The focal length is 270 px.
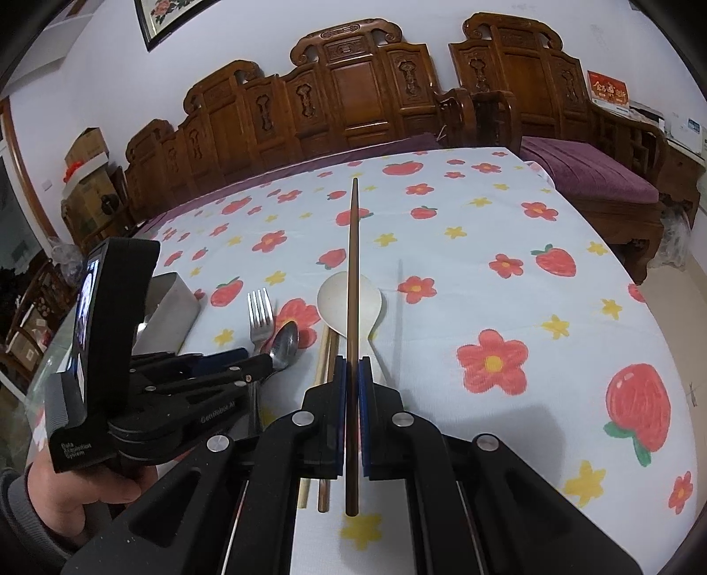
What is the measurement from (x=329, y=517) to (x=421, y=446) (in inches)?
4.58

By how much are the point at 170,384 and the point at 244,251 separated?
0.968 feet

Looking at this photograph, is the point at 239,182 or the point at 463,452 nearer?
the point at 463,452

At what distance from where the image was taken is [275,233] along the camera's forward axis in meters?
0.399

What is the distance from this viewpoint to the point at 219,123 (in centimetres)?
111.4

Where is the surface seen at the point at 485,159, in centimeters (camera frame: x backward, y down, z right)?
(-44.2, -27.6, 26.6)

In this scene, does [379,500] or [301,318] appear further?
[301,318]

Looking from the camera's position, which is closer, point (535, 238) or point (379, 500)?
point (379, 500)

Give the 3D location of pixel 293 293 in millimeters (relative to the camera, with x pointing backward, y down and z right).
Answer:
(-282, -5, -61)

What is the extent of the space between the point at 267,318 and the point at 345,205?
9.09 inches

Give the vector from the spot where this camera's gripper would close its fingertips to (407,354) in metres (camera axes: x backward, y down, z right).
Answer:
(-0.069, 0.006, 0.040)

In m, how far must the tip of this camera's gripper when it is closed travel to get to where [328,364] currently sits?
0.084

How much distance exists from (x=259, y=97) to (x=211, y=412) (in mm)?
1443

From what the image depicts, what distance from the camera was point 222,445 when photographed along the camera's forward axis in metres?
0.062

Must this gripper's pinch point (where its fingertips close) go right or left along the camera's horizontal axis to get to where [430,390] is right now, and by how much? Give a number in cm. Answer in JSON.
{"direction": "right", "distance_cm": 5.3}

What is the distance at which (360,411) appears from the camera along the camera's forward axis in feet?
0.288

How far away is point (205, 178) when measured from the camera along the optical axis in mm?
1297

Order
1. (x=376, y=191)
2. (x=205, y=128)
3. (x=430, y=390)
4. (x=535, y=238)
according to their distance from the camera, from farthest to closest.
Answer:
(x=205, y=128) > (x=376, y=191) > (x=535, y=238) > (x=430, y=390)

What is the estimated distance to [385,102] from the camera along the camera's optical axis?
3.147 ft

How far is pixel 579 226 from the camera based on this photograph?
246 mm

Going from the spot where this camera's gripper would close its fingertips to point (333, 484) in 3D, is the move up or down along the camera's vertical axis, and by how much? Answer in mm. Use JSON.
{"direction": "down", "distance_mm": 80}

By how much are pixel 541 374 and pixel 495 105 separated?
755 millimetres

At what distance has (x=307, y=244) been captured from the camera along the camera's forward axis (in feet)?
1.143

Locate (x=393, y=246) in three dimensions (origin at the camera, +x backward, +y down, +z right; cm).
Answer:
(-29.9, -5.8, 4.7)

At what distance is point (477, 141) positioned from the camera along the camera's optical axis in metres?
0.550

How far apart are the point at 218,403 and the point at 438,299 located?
188 mm

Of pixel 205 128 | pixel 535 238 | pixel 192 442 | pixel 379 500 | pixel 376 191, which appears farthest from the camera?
pixel 205 128
